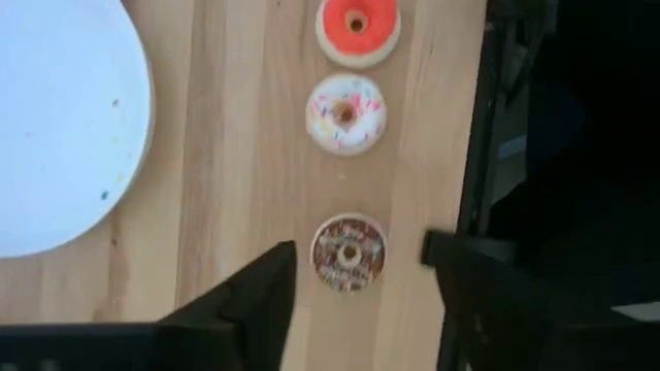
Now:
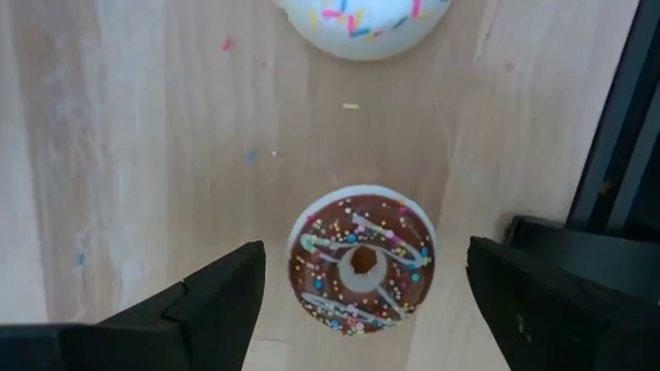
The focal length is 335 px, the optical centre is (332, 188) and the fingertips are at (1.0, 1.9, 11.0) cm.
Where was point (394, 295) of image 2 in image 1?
[365, 267]
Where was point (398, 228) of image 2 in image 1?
[365, 231]
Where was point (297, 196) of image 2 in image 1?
[316, 220]
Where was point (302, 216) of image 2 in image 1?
[319, 229]
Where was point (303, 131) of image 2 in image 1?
[318, 190]
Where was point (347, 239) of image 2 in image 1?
[341, 238]
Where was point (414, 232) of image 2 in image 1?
[373, 232]
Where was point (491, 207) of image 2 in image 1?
[415, 225]
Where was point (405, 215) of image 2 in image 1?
[368, 226]
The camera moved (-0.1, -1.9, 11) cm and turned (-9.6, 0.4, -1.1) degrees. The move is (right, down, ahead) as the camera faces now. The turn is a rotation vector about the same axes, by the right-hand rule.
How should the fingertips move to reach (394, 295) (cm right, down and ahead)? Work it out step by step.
Same point in image 1: (365, 267)
Lens distortion: small
With the camera's turn undone = (365, 267) rotated by (9.6, -0.4, 1.1) degrees = (361, 210)
Parallax in y = 210 - 295 = -85 px
Pixels from centre = 210 - 188 = 22 px
Depth = (focal length * move down - pixels from centre * move ahead) / parallax = (335 * (-1.9) - 22 * 11) / (-85) = (-636.5 - 242) / (-85) = -878.5 / (-85) = 10.3 cm
Right of the camera = (x - centre x) * depth / focal length = (394 - 332) * 10.3 / 335 = 1.9 cm
Down from the camera = (y - centre y) * depth / focal length = (295 - 188) * 10.3 / 335 = 3.3 cm
Offset = (right, down, depth) - fingertips = (1.9, 3.3, 10.3) - (1.0, 1.9, 11.0) = (0.9, 1.4, -0.7) cm
Would closing now pinch that exact spot? maybe
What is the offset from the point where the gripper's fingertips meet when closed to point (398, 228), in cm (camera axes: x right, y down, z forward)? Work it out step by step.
Same point in image 1: (365, 231)
Lens distortion: small
With the camera's turn undone = (365, 231) rotated by (9.6, -0.4, 1.1) degrees = (362, 175)
Parallax in y = 175 - 228 = -53 px
Pixels from centre = 175 - 188 = -13 px
Depth = (focal length * move down - pixels from centre * move ahead) / parallax = (335 * (-1.9) - (-13) * 11) / (-53) = (-636.5 - (-143)) / (-53) = -493.5 / (-53) = 9.3 cm
Right of the camera = (x - centre x) * depth / focal length = (398 - 332) * 9.3 / 335 = 1.8 cm
Down from the camera = (y - centre y) * depth / focal length = (228 - 188) * 9.3 / 335 = 1.1 cm
Offset = (right, down, depth) - fingertips = (1.8, 1.1, 9.3) - (1.0, 1.9, 11.0) = (0.8, -0.8, -1.7) cm
Would closing now pinch that exact spot? maybe
